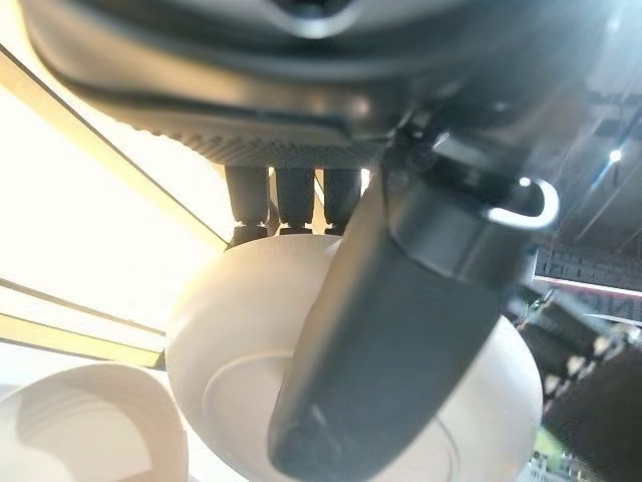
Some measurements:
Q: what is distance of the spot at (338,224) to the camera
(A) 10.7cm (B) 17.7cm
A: A
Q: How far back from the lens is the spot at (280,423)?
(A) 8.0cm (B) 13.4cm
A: A
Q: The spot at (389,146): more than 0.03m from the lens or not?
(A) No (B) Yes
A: B
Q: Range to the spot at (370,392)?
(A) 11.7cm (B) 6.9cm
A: B
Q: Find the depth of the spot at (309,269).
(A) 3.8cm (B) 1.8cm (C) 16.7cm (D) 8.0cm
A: D
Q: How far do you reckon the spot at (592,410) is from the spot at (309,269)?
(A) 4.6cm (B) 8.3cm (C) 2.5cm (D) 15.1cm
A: D
